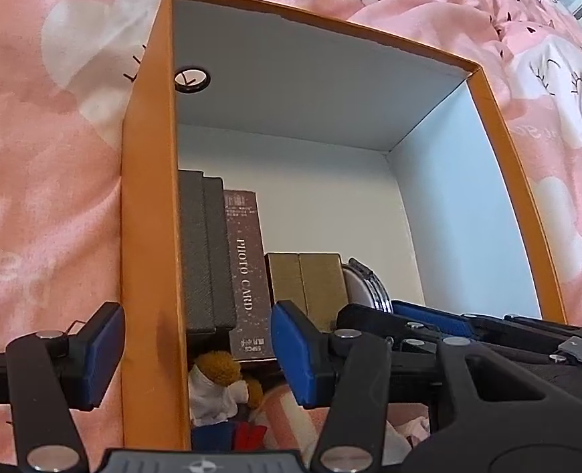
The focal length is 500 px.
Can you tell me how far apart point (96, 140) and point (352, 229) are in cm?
18.5

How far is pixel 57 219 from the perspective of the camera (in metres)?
0.250

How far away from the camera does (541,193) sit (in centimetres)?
34.9

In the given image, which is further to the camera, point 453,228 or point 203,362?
point 453,228

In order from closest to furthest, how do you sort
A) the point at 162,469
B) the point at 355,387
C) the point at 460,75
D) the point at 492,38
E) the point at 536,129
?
the point at 162,469
the point at 355,387
the point at 460,75
the point at 536,129
the point at 492,38

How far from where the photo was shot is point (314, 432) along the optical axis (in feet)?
0.738

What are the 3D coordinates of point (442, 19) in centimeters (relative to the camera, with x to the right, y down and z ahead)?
(16.8, -22.2, 47.9)

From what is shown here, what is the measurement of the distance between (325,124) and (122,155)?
146 millimetres

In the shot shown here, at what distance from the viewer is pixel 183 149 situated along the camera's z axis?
31.4 centimetres

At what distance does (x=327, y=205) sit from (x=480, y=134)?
0.389 ft

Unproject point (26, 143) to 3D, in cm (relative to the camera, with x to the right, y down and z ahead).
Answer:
(-14.8, -5.2, 25.1)

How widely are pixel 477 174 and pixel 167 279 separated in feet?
0.761

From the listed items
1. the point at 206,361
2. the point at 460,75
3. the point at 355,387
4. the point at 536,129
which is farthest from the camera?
the point at 536,129

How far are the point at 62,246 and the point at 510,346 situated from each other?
0.757 feet

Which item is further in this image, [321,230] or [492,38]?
[492,38]

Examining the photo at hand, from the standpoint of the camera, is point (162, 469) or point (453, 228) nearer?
point (162, 469)

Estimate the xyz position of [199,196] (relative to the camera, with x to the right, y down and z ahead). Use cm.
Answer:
(-4.2, -1.8, 22.6)

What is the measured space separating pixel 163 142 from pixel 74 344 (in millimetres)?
108

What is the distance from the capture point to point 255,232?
0.832ft

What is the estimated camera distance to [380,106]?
342 millimetres

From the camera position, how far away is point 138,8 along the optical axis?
309 mm

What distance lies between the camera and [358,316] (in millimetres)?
236

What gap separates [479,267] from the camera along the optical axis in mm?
316
